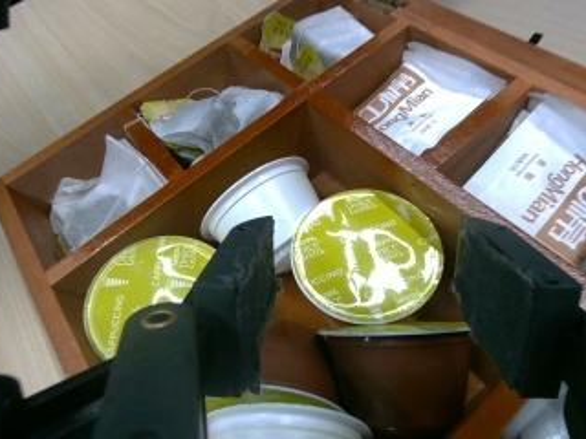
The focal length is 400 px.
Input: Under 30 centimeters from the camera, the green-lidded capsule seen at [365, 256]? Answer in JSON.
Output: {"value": true}
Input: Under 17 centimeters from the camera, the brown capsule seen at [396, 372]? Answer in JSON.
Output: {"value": true}
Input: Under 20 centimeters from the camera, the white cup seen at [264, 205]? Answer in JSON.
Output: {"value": true}
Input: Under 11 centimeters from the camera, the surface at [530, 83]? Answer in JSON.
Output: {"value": false}
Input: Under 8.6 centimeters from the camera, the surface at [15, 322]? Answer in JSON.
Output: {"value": false}
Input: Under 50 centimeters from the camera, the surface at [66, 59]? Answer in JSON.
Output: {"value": true}
